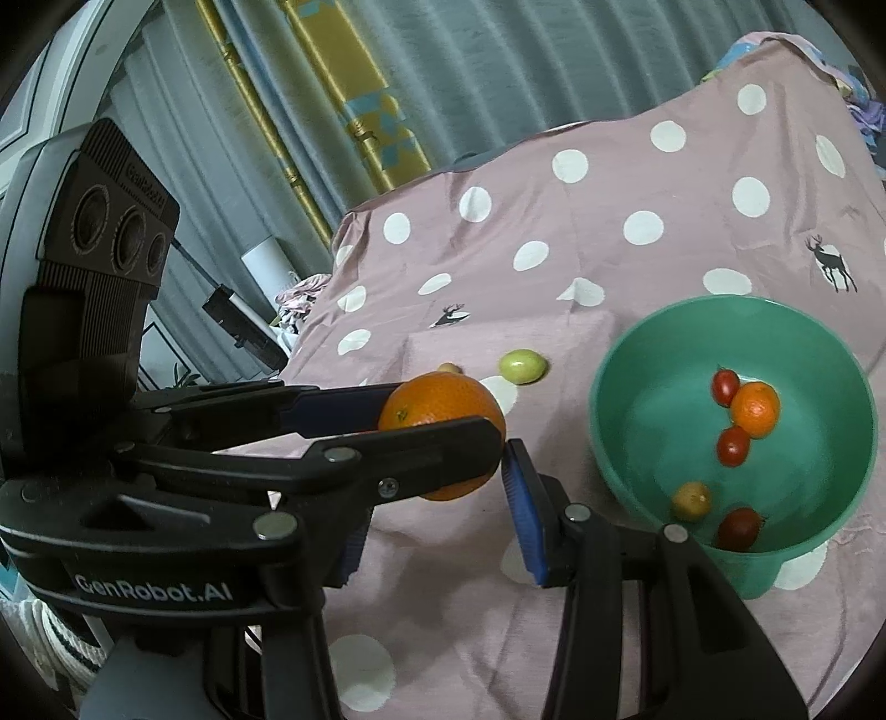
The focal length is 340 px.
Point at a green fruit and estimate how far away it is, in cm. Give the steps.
Pixel: (521, 366)
Edge pixels: (499, 366), (547, 366)
Span in the image = 547 - 499 = 48 px
Physical span ~ 5.0 cm
Depth = focal length * physical span / span in the image = 340 * 5.0 / 48 = 35.4 cm
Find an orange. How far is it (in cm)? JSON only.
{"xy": [438, 396], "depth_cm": 10.7}
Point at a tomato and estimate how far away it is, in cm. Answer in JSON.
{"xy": [724, 386], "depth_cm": 20.2}
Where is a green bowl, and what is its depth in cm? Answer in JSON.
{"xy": [657, 421], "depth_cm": 22.9}
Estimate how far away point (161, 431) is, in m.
0.080
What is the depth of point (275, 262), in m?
1.173
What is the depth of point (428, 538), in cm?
25.2
